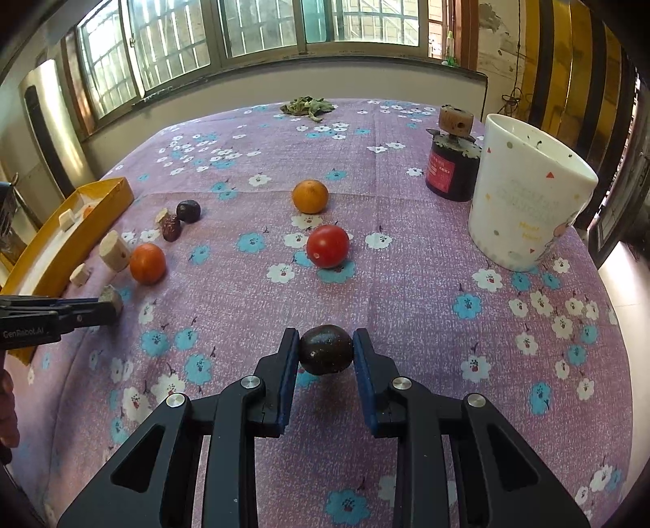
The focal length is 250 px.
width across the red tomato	0.029 m
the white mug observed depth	0.125 m
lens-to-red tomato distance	0.162 m
